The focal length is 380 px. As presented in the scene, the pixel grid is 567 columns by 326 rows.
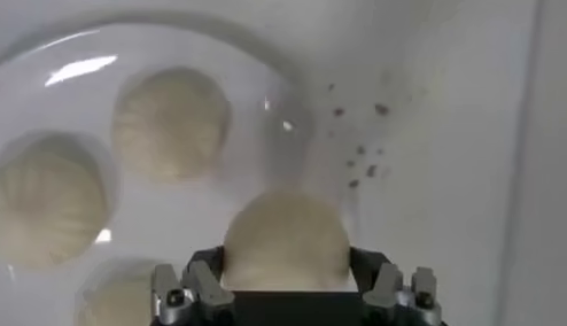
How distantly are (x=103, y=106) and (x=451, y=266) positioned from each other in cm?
33.7

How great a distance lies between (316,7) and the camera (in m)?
0.331

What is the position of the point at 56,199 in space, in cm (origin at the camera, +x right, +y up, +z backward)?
(-16.3, -2.6, -26.5)

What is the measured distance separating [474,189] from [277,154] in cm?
19.8

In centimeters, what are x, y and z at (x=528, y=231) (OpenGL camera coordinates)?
(23.7, -6.6, -37.3)

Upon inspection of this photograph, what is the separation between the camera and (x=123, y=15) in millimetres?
293

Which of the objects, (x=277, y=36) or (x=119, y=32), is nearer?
(x=119, y=32)

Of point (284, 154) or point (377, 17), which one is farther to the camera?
point (377, 17)

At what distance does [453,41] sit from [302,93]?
0.157 metres

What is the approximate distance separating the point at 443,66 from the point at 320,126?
0.136 m

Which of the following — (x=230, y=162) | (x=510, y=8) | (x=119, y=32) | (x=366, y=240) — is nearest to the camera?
(x=119, y=32)

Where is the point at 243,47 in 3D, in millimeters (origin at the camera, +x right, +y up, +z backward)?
(-33, 96, -316)

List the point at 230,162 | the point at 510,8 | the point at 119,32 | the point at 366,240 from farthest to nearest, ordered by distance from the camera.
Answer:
the point at 510,8 > the point at 366,240 > the point at 230,162 > the point at 119,32

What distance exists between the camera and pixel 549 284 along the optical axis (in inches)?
14.27

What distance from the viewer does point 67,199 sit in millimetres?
270

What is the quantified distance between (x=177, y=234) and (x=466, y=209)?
26.8cm

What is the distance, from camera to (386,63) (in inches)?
13.68

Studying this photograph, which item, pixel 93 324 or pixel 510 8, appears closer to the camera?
pixel 93 324

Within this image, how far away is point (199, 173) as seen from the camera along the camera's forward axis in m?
0.303

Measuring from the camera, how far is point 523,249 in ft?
1.225

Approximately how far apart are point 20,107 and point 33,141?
2.6 centimetres

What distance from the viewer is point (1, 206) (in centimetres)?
24.5

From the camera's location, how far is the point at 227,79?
0.977ft
